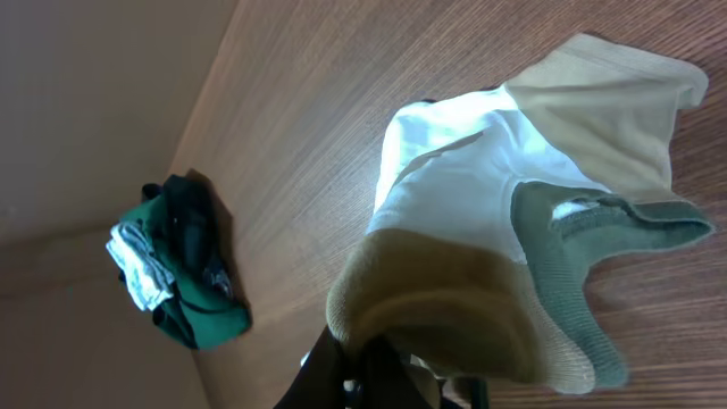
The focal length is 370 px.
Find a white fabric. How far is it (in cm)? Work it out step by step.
Location: (150, 278)
Edges: (114, 228), (161, 301)
Apparent size = sqrt((161 - 114)**2 + (301 - 228)**2) = 87 px
Real size ~ 14.0 cm
Depth = focal length * real size / apparent size = 370 * 14.0 / 87 = 59.5 cm
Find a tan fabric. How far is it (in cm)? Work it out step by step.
Location: (602, 94)
Edges: (583, 172), (617, 46)
Apparent size = sqrt((617 - 583)**2 + (172 - 46)**2) = 131 px
Real size ~ 7.2 cm
Depth = focal length * real size / apparent size = 370 * 7.2 / 131 = 20.3 cm
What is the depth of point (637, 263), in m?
0.214
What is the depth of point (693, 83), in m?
0.184
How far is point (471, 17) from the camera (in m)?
0.258
